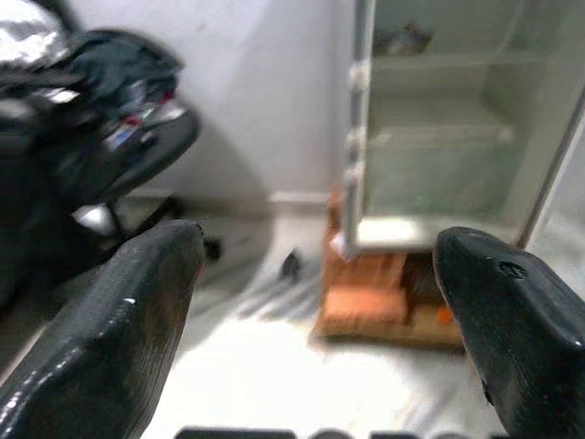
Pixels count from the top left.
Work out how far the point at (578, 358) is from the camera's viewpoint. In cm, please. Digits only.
5.6

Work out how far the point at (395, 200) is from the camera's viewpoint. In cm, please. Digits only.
92.2

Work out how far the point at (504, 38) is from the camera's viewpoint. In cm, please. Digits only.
88.6

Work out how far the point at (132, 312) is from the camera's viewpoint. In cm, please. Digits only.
6.1

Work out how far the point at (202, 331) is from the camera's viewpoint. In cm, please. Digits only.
99.1

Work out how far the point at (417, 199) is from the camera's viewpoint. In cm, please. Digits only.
92.2

